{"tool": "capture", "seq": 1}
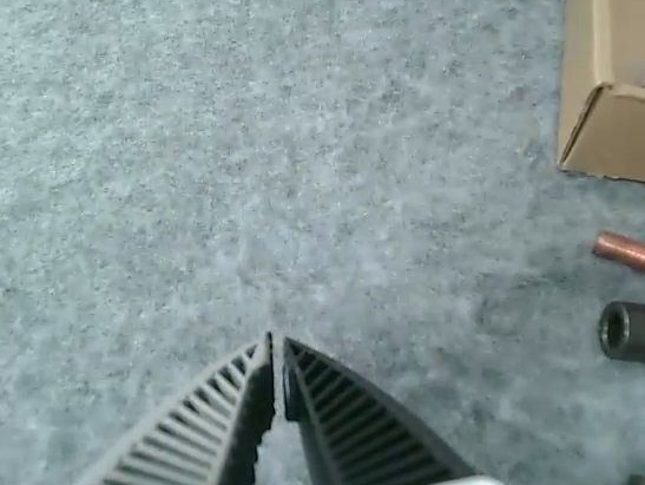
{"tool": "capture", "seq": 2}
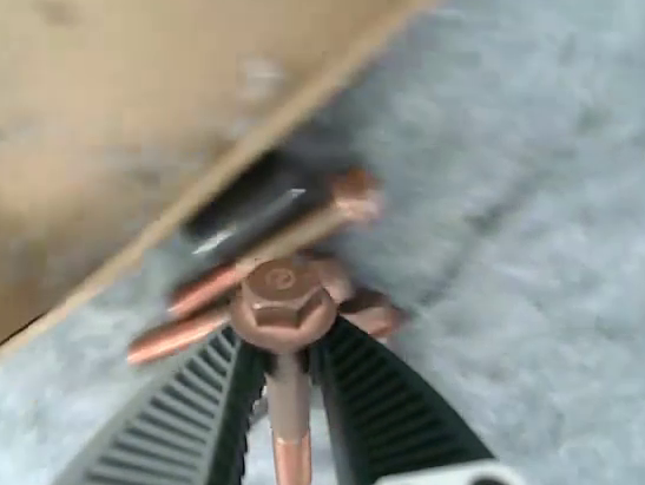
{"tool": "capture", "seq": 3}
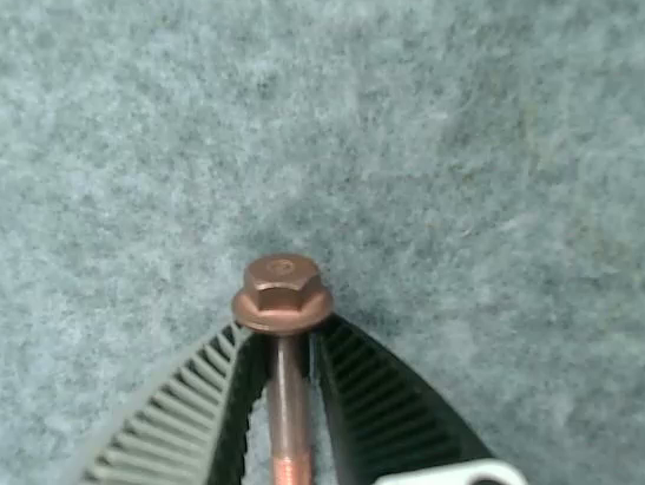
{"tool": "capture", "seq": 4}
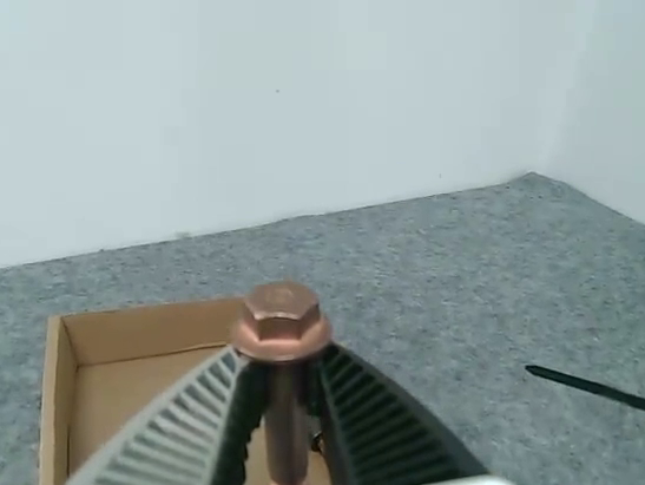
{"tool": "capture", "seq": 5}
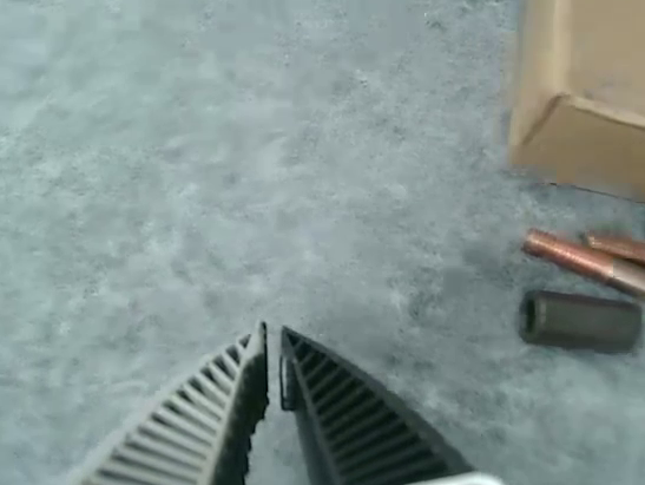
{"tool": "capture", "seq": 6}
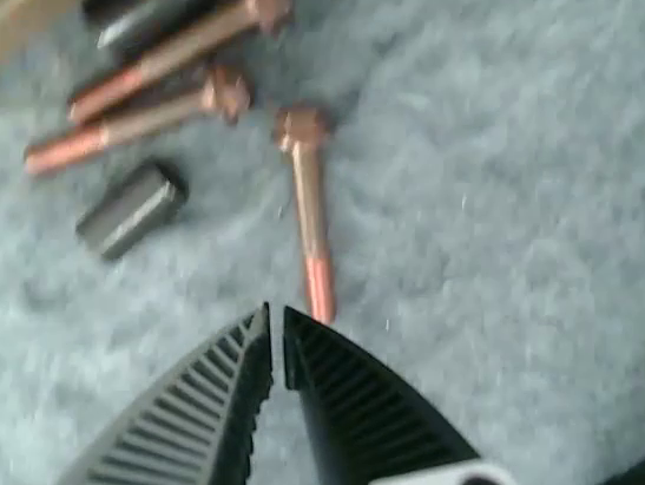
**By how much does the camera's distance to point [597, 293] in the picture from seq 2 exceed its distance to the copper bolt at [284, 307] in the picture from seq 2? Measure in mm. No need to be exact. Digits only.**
51

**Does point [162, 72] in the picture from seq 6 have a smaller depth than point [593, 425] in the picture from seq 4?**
yep

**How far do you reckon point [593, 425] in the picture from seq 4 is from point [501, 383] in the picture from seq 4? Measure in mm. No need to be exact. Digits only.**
61

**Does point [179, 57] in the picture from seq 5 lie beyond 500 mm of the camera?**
nope

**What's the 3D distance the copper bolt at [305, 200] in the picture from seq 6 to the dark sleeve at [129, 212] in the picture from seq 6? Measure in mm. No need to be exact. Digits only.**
57

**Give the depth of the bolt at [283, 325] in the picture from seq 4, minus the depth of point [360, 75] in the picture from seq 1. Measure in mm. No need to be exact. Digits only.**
-101

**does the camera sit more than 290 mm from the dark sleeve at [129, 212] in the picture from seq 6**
nope

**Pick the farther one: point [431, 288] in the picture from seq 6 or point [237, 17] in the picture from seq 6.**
point [431, 288] in the picture from seq 6

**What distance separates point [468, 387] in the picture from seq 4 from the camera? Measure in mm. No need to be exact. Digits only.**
360

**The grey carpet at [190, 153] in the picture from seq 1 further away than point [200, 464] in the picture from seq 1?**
yep

